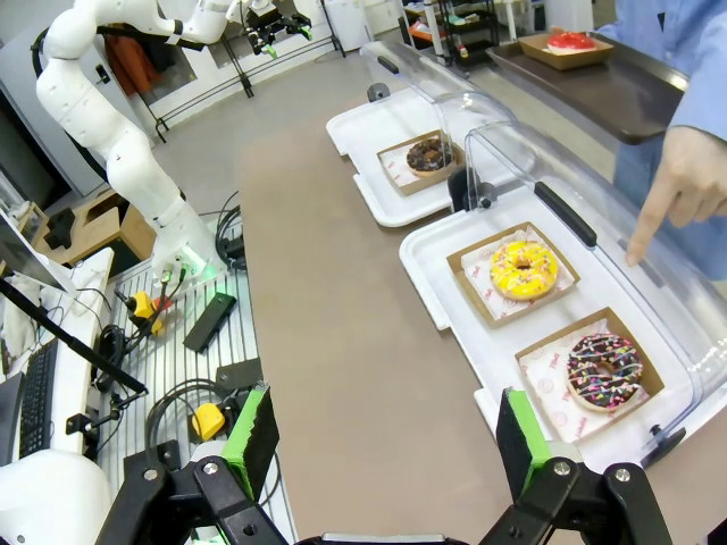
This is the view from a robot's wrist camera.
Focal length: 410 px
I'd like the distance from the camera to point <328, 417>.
20.2 inches.

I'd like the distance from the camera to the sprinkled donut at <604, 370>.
15.7 inches.

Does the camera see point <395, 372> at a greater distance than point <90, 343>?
No.

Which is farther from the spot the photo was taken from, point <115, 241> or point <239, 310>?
Point <115, 241>.

